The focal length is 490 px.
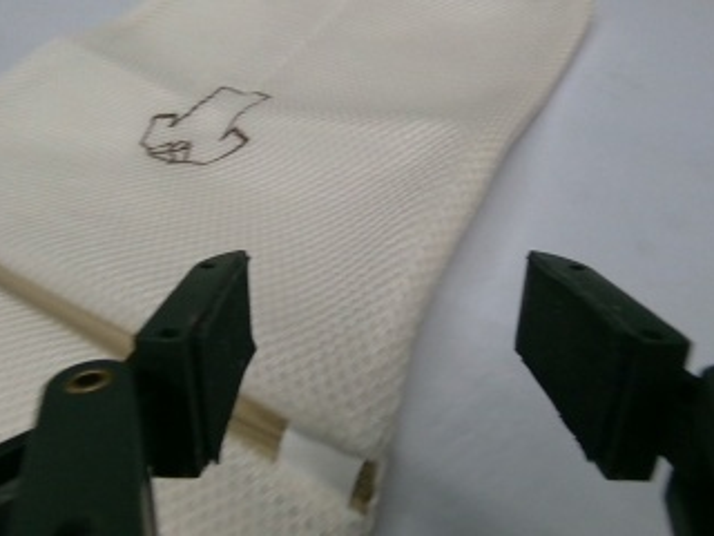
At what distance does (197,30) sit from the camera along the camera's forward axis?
31.4 cm

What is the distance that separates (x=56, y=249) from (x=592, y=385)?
0.668ft

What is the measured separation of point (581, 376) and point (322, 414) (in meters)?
0.080

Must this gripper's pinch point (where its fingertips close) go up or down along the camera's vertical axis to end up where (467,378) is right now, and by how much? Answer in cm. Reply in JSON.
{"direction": "down", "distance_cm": 2.8}

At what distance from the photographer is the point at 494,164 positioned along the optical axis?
210 mm

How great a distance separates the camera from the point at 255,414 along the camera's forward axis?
0.138 metres

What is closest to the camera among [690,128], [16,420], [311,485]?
[311,485]

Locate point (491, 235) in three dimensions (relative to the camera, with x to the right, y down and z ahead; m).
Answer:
(0.052, -0.012, 0.189)

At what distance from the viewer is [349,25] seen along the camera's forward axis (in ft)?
0.990

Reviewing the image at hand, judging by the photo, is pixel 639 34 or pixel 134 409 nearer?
pixel 134 409

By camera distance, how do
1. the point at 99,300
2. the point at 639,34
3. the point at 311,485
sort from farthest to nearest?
the point at 639,34
the point at 99,300
the point at 311,485

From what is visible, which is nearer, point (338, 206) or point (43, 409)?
point (43, 409)

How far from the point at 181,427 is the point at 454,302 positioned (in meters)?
0.118

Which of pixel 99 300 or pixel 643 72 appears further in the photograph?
pixel 643 72

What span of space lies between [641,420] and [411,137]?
0.179m

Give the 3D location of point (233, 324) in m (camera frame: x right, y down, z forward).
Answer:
(-0.022, 0.010, 0.087)

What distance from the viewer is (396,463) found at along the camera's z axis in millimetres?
139

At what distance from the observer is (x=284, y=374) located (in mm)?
149

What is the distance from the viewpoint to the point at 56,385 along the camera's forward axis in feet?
0.212

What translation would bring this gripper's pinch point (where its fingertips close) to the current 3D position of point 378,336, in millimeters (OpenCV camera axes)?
(1, 16, 47)

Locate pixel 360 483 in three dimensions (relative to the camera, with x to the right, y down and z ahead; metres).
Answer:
(0.001, 0.057, 0.128)

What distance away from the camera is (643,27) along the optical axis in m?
0.277

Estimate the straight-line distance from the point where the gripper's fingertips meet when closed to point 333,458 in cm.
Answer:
4.7

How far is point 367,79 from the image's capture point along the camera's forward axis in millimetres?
263

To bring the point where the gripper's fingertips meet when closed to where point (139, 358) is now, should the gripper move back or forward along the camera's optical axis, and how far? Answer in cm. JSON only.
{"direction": "back", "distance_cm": 4.4}

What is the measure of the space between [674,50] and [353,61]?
6.73 inches
